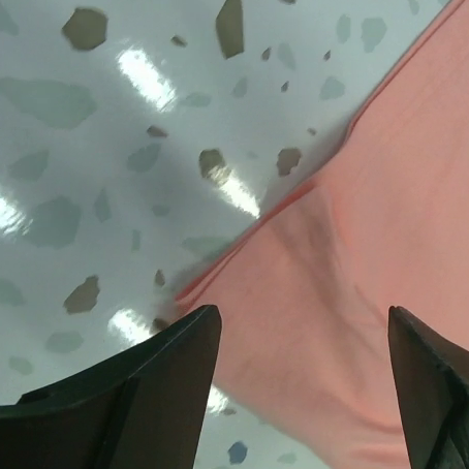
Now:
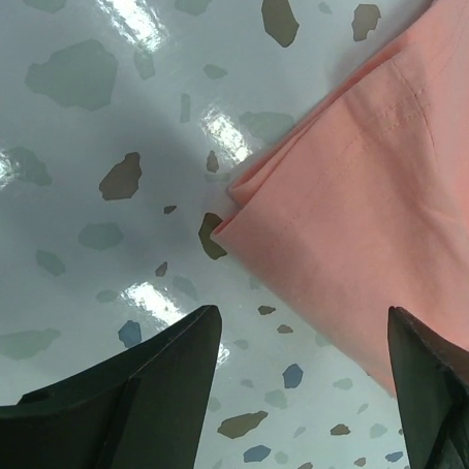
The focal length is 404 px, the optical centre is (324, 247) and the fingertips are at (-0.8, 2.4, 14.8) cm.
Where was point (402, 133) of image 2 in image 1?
[315, 254]
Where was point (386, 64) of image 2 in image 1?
[298, 202]
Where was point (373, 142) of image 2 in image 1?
[295, 257]
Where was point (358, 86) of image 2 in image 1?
[280, 216]
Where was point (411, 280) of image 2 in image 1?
[335, 371]
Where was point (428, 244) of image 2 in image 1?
[348, 341]
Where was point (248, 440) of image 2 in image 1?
out of view
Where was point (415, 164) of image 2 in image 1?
[328, 278]
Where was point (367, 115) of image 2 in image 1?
[287, 238]
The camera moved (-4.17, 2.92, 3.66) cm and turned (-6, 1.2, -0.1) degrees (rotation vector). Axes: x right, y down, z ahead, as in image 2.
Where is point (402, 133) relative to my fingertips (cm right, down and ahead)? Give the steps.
In image 1: (315, 254)
Lens distortion: small
With the camera's turn undone = (315, 254) rotated by (6, -1.2, 0.1) degrees = (306, 212)
Disparity in x = 306 − 402 = -96 px
Pixels from centre = 306 − 324 = -18 px
Depth = (focal length × move right − pixels from centre × move ahead) / disparity = (404 × (-4.17) − (-18) × 3.66) / (-96) = (-1684.68 − (-65.88)) / (-96) = -1618.8 / (-96) = 16.9 cm
Right of the camera = (x − centre x) × depth / focal length = (402 − 324) × 16.9 / 404 = 3.3 cm
Down from the camera = (y − centre y) × depth / focal length = (133 − 247) × 16.9 / 404 = -4.8 cm
Offset = (right, down, depth) − fingertips = (3.3, -4.8, 16.9) − (-0.8, 2.4, 14.8) = (4.1, -7.2, 2.1) cm
Would the fingertips close on that exact spot? no
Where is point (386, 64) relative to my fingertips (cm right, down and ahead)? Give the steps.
In image 1: (298, 202)
Lens distortion: small
With the camera's turn undone = (298, 202) rotated by (6, -1.2, 0.1) degrees = (289, 158)
Disparity in x = 289 − 386 = -97 px
Pixels from centre = 289 − 324 = -35 px
Depth = (focal length × move right − pixels from centre × move ahead) / disparity = (404 × (-4.17) − (-35) × 3.66) / (-97) = (-1684.68 − (-128.1)) / (-97) = -1556.58 / (-97) = 16.0 cm
Right of the camera = (x − centre x) × depth / focal length = (386 − 324) × 16.0 / 404 = 2.5 cm
Down from the camera = (y − centre y) × depth / focal length = (64 − 247) × 16.0 / 404 = -7.2 cm
Offset = (right, down, depth) − fingertips = (2.5, -7.2, 16.0) − (-0.8, 2.4, 14.8) = (3.3, -9.6, 1.2) cm
Would the fingertips close on that exact spot? no
